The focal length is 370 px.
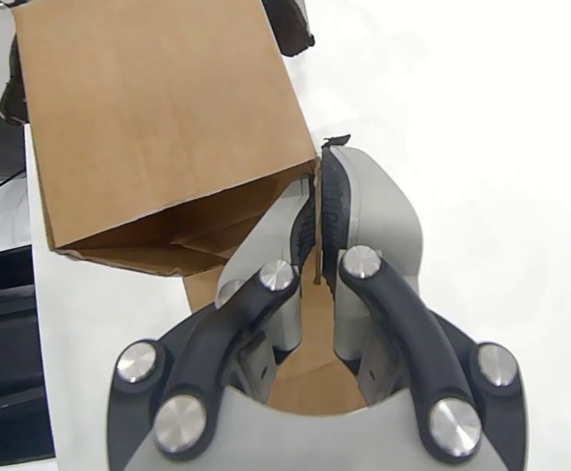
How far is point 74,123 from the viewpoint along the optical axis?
0.372 ft

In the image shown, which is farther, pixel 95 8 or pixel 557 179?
pixel 557 179

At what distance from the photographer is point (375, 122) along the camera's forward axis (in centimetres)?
27.3

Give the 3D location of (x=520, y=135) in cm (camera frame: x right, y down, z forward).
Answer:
(17.8, -7.5, 24.9)

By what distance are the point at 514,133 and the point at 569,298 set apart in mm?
127

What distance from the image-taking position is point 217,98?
0.109 metres

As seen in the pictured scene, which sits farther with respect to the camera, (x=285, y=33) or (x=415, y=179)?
(x=415, y=179)

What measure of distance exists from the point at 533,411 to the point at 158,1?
0.318 m

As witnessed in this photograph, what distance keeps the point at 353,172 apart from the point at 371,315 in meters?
0.038

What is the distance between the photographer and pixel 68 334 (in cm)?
32.4

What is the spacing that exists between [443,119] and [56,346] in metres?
0.358

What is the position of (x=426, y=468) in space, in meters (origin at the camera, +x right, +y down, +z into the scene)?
(0.022, 0.036, 0.059)

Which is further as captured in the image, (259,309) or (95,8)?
(95,8)

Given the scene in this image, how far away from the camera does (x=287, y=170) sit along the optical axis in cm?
10.8

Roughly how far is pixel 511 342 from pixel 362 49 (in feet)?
0.825

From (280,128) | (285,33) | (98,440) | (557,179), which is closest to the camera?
(280,128)

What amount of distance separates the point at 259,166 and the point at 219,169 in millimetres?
12

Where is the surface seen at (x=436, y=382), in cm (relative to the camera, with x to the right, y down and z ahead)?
(2.6, 2.6, 6.5)

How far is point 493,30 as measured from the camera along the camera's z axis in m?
0.254

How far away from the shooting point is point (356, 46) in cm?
27.7

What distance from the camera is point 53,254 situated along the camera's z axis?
330mm

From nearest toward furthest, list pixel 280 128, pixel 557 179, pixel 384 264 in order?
pixel 384 264 → pixel 280 128 → pixel 557 179

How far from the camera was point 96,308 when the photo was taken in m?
0.319
